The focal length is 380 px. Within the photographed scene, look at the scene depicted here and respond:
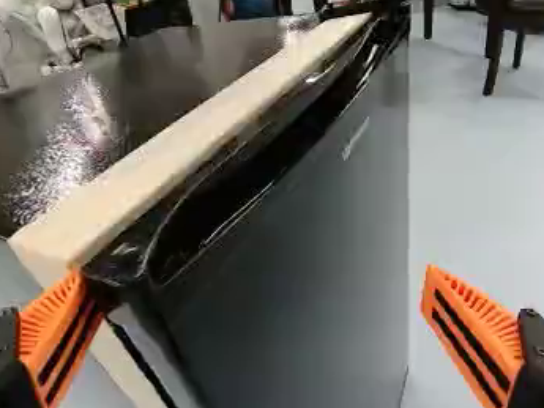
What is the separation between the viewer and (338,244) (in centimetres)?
34.0

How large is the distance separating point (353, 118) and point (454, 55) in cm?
264.5

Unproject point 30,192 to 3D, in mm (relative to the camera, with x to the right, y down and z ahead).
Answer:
(-141, -6, 220)

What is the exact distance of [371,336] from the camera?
50.2cm

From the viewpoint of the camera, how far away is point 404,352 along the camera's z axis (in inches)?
31.63

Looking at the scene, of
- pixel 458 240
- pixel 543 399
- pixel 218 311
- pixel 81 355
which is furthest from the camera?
pixel 458 240

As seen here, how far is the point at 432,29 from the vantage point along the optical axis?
10.121 feet

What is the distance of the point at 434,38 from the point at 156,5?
2.097 meters

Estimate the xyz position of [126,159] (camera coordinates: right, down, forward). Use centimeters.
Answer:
(-8.9, -2.7, 23.1)

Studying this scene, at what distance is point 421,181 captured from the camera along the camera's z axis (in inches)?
58.42

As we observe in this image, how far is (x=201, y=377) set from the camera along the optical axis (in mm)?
197

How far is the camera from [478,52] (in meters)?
2.459

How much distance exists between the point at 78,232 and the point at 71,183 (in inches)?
2.16

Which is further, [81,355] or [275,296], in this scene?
[275,296]

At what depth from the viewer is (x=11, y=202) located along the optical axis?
216 mm

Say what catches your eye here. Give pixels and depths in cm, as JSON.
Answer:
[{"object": "small pale label", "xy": [357, 137], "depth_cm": 33.7}]

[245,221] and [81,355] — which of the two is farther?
[245,221]

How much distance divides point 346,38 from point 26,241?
0.330 meters
